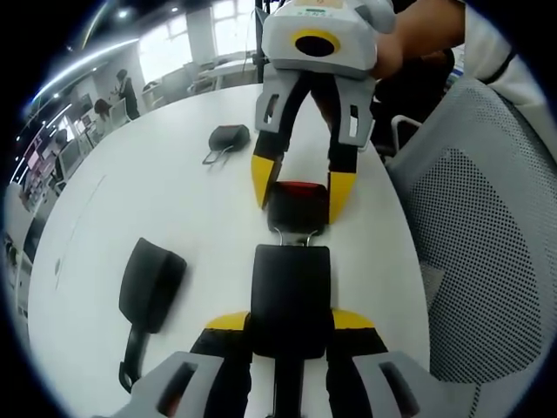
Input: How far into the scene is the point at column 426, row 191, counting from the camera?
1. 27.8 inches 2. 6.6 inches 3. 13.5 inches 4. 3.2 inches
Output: 2. 6.6 inches
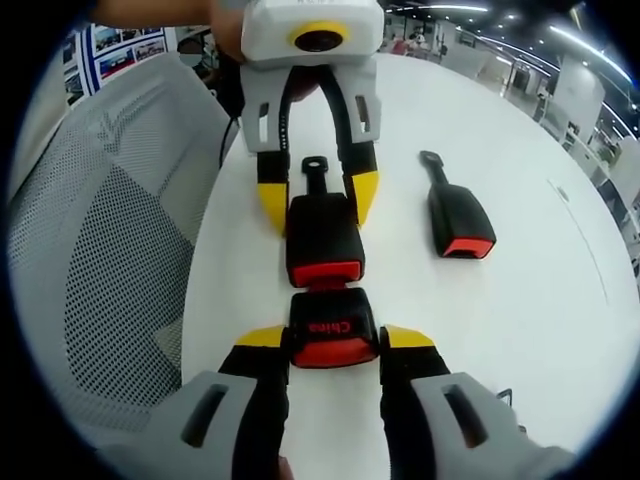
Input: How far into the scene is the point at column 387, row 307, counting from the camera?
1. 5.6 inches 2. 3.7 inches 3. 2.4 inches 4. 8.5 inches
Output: 1. 5.6 inches
